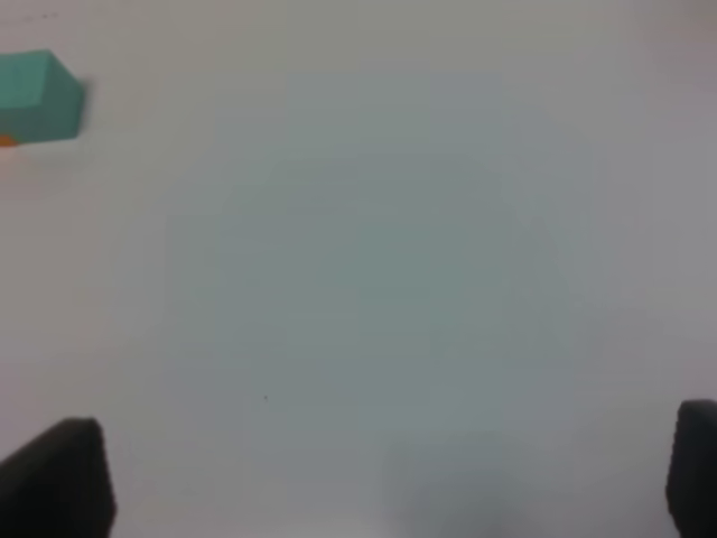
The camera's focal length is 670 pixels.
How far back from the lens is point <511, 432>? No need to be exact. approx. 34 centimetres
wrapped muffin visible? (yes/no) no
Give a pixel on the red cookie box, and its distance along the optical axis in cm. no red cookie box in this image
depth of point <532, 96>
No need to be exact. approx. 42 centimetres
